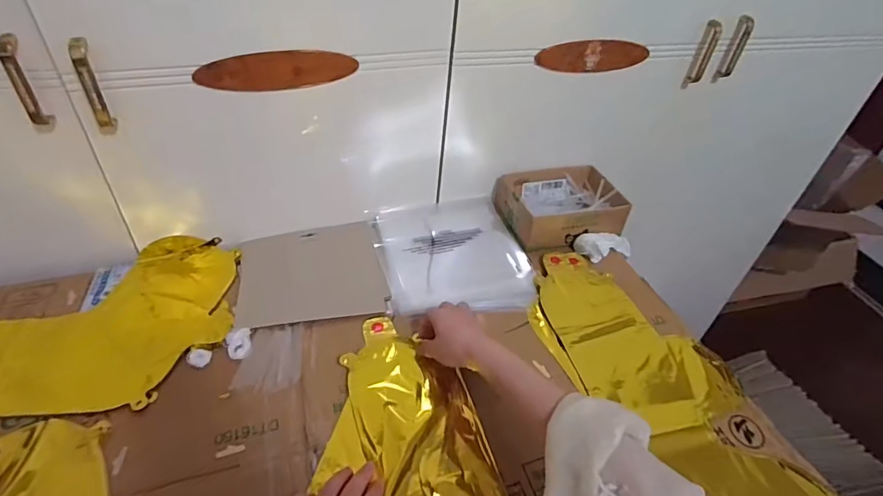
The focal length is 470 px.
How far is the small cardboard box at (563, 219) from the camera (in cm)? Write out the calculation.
Edge pixels: (499, 215), (628, 200)
True span ~ 22.1 cm
Span in the image = sqrt((628 - 499)**2 + (215 - 200)**2) = 130 px
Depth = focal length * true span / span in the image = 470 * 22.1 / 130 = 79.9 cm
